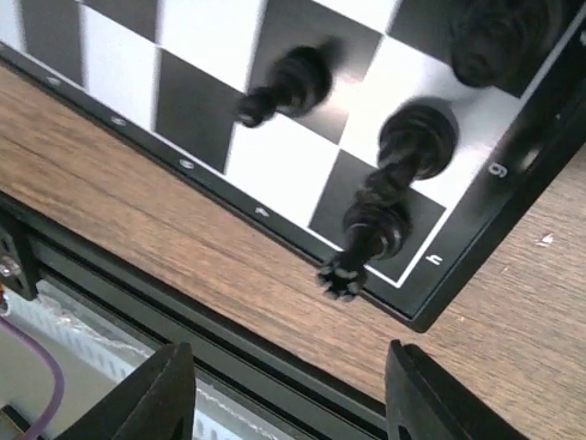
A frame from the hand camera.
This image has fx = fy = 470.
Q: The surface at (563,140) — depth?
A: 9.6 cm.
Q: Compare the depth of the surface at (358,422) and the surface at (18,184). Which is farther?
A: The surface at (18,184).
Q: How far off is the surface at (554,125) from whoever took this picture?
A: 9.5 cm.
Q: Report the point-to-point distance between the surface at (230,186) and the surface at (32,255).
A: 21.6 cm.
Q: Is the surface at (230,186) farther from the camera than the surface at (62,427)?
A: No.
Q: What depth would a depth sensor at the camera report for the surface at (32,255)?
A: 30.3 cm.
